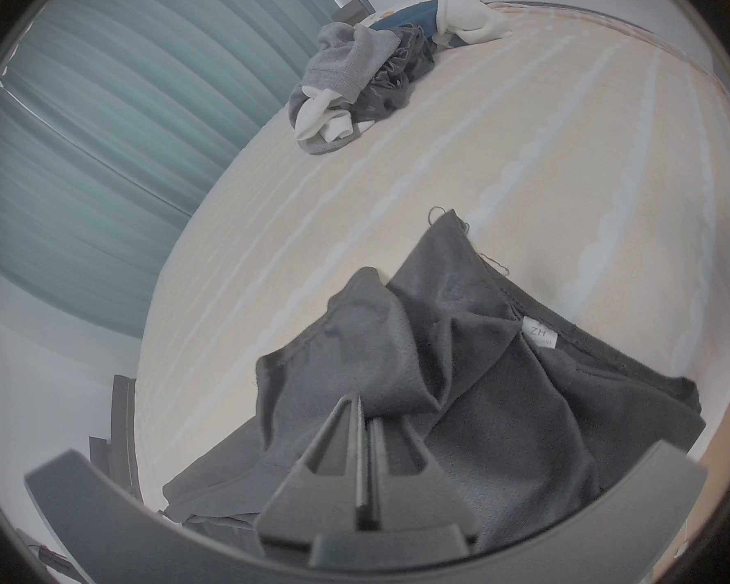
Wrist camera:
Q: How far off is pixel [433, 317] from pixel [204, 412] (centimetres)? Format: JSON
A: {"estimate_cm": 32.1}
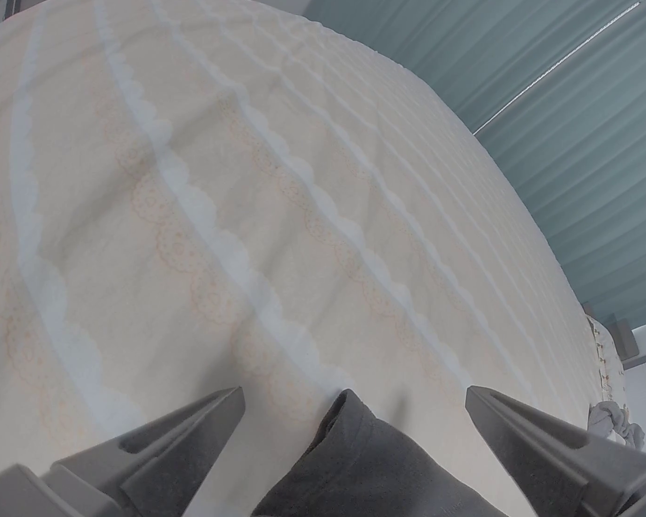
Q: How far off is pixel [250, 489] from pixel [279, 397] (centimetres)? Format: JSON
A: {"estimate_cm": 4.0}
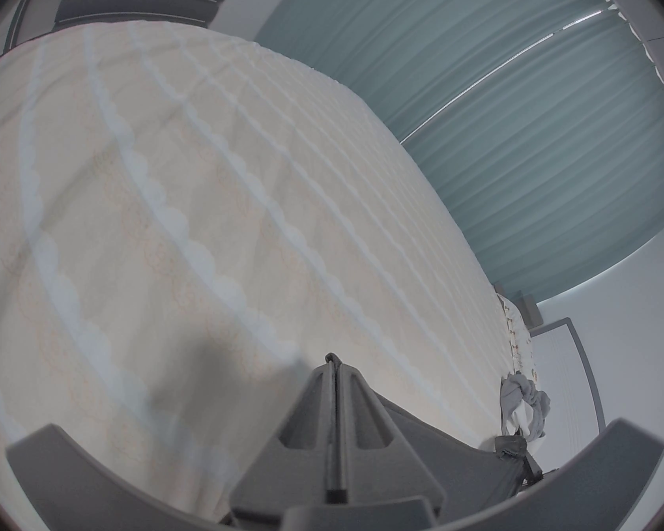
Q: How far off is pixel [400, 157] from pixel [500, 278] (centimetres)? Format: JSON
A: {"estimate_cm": 142.4}
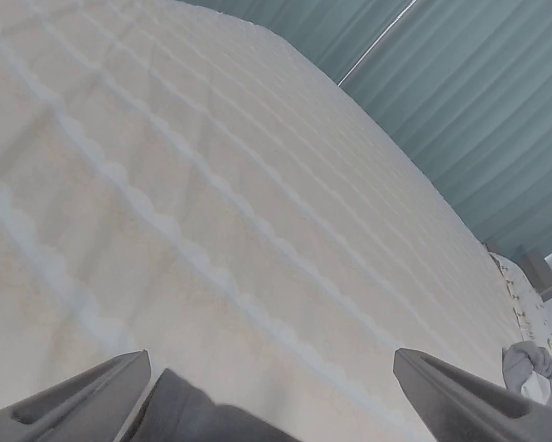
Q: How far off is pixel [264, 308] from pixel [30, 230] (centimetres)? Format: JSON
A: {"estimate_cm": 16.5}
